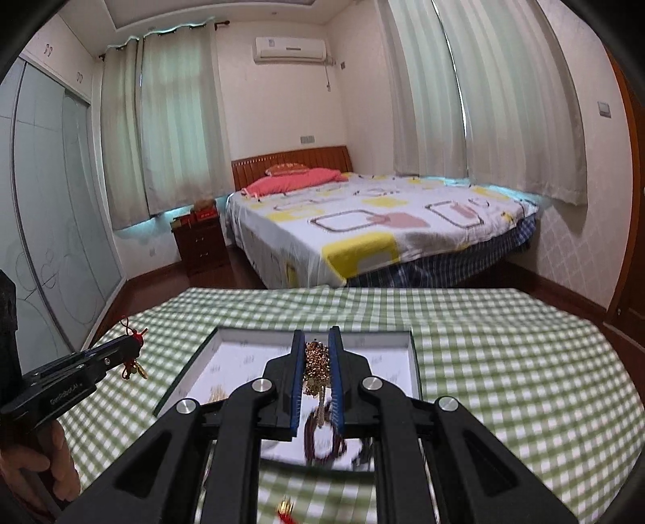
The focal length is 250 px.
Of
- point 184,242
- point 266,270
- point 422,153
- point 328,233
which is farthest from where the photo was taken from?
point 184,242

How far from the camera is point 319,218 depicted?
0.872m

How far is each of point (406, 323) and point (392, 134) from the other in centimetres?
217.8

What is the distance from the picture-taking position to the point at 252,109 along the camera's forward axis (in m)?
2.106

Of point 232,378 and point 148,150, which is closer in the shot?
point 232,378

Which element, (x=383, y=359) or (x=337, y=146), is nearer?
(x=383, y=359)

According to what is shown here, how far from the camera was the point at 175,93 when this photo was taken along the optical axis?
1.607 m

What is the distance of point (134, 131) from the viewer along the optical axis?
5.111 feet

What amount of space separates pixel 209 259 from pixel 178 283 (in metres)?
0.361

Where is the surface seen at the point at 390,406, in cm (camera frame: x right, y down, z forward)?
(2.3, 3.9, 6.5)

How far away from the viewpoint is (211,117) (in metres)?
1.860

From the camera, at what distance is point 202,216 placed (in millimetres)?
2023

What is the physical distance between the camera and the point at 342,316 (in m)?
0.437

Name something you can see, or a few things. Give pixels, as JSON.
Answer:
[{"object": "dark beaded bracelet", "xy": [322, 439]}, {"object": "gold chain", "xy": [316, 362]}]

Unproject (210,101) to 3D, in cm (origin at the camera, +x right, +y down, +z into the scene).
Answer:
(-100.7, -169.0, 178.3)

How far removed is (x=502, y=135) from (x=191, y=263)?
260.6 centimetres

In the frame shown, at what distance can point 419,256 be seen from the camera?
67.5 centimetres

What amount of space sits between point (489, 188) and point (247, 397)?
1784mm
